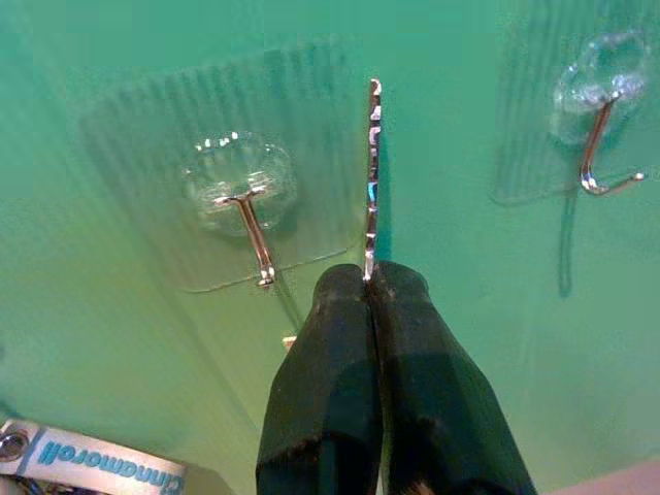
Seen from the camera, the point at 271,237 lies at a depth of 111 mm.
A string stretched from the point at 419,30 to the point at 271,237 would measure 60 mm.
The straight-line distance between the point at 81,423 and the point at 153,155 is 103 mm.
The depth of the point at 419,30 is 88 mm.
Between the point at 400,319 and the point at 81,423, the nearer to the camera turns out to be the point at 400,319.
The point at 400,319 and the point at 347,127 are 47 mm apart.
